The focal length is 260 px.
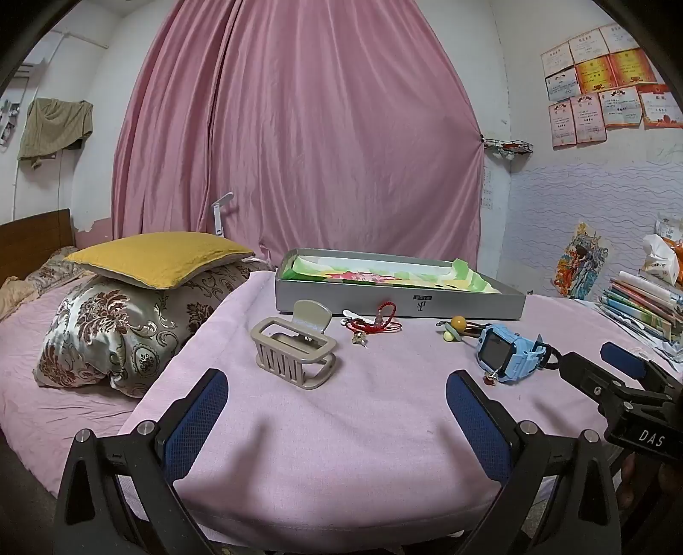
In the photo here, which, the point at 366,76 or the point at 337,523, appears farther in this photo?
the point at 366,76

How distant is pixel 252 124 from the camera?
121.0cm

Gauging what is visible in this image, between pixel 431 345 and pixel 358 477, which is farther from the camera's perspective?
pixel 431 345

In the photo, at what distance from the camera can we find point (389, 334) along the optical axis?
0.861 ft

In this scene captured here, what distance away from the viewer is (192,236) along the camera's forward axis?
0.725m

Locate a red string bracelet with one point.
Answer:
(379,324)

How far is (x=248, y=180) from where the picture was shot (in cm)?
133.7

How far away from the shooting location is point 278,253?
1489mm

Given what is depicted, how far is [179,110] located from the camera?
1107 mm

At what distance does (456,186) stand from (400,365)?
4.795 ft

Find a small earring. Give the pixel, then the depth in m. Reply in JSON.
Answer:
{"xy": [359, 340], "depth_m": 0.237}

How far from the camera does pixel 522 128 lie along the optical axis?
107.2cm

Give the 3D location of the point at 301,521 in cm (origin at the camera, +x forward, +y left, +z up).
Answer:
(8.2, 1.5, -9.7)

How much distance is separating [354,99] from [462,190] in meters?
0.806

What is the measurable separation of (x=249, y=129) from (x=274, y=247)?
2.423ft

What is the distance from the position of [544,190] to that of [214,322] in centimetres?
158.8

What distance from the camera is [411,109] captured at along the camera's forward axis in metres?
1.153

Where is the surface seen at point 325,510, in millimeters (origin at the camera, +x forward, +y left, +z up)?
(88, 5, -95)

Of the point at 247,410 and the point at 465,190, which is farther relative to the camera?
the point at 465,190
